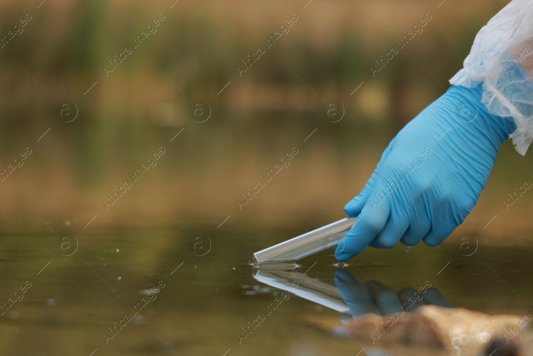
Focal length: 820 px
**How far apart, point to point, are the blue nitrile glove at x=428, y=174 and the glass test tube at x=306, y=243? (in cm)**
10.5 centimetres

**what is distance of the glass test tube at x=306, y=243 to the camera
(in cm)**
61.5 centimetres

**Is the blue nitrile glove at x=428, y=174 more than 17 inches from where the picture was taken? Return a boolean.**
True

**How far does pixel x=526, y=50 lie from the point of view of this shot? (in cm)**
59.9 centimetres

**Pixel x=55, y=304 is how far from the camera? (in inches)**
20.3 inches

